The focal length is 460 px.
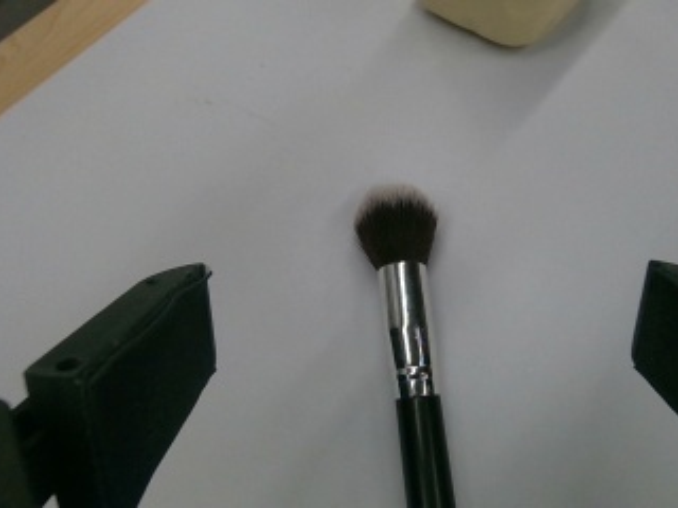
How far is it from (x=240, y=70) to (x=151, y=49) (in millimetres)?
64

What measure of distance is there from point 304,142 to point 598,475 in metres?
0.19

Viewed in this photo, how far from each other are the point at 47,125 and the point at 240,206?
13.5 centimetres

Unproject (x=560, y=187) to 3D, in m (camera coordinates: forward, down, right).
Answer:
(0.200, -0.030, 0.100)

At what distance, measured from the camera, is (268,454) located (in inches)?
7.03

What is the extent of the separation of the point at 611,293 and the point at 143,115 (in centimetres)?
25.2

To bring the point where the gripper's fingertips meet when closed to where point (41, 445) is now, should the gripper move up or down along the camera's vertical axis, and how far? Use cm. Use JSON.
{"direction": "down", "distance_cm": 1.7}

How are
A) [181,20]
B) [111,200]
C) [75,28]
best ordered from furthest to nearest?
[75,28], [181,20], [111,200]

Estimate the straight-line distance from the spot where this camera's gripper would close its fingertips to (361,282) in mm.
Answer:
88

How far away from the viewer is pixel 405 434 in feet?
0.52

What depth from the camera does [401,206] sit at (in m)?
0.18

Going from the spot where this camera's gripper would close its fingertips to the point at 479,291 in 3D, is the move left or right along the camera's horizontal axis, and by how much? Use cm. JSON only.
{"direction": "right", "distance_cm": 4.1}

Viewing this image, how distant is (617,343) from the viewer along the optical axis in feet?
0.56

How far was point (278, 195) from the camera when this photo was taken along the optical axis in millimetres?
226

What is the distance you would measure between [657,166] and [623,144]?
0.02 meters

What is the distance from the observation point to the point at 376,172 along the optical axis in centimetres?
22.1

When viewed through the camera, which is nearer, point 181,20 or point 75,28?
point 181,20

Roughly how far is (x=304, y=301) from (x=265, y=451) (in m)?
0.06

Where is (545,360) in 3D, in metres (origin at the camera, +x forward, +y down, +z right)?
(0.172, 0.042, 0.080)

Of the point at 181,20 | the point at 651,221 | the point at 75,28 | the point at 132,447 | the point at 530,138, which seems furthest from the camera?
the point at 75,28

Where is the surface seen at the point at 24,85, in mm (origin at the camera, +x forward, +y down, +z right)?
(318, -111, -207)

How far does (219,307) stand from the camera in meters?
0.21

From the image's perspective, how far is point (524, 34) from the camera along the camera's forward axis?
0.22 metres

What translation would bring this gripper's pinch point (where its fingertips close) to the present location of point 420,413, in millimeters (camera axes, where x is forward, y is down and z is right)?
(47, 48, 10)

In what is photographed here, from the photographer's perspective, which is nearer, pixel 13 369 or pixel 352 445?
pixel 352 445

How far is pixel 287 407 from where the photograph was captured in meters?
0.18

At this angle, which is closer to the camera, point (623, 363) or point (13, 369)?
point (623, 363)
